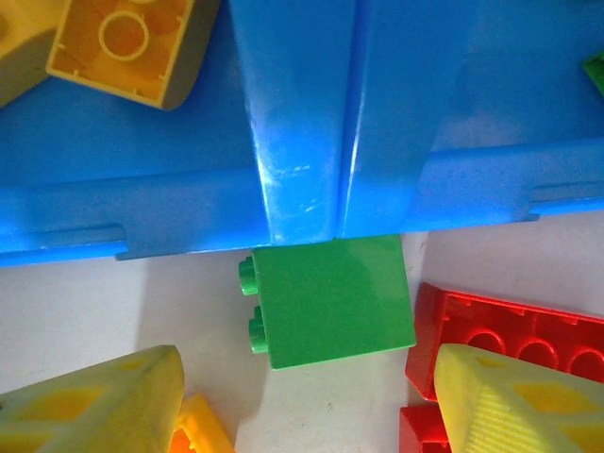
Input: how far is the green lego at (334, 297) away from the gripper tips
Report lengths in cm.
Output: 1.8
